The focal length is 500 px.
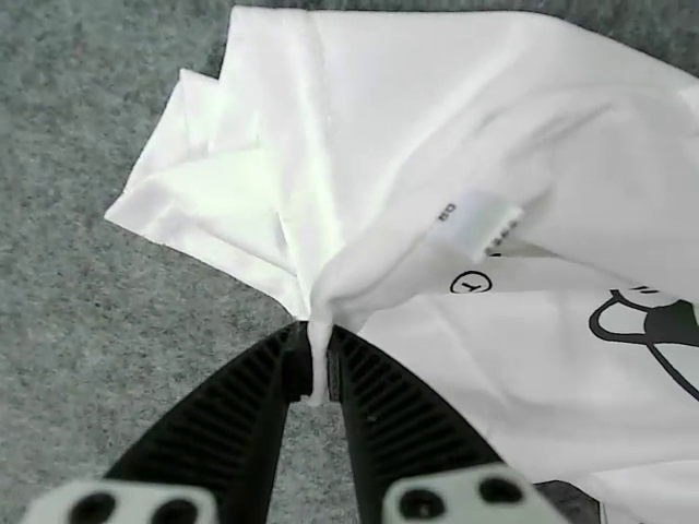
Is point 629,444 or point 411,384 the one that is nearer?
point 411,384

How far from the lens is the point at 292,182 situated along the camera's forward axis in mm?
149

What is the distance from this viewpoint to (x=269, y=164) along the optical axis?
0.15m

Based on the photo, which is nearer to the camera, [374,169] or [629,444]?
[374,169]

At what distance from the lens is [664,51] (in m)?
0.15

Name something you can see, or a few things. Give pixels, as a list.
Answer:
- white shirt (437,143)

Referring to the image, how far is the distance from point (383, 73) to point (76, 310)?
137mm

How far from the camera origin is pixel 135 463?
0.268 feet

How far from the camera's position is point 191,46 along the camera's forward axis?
148 millimetres

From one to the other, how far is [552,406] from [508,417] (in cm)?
1.5

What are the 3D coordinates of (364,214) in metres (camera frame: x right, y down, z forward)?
(0.008, -0.012, 0.148)

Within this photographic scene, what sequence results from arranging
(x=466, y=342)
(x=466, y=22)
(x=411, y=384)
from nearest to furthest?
(x=411, y=384) < (x=466, y=22) < (x=466, y=342)

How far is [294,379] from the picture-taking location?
119mm

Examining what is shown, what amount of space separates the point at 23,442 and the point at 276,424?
0.16 m

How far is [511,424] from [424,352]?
4.2 centimetres

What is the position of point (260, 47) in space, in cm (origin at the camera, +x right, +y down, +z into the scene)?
(-2.2, -5.9, 14.1)

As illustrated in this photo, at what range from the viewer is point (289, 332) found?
12.8 cm

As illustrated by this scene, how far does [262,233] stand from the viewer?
154 mm
